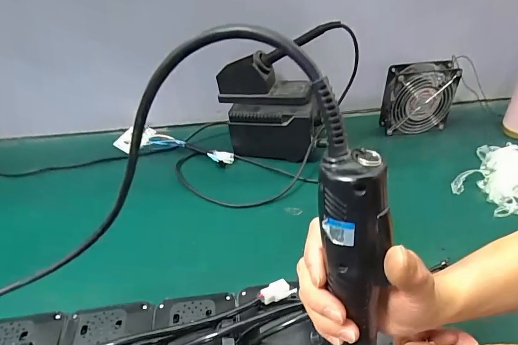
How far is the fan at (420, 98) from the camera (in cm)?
66.6
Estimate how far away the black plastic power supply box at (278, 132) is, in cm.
61.6
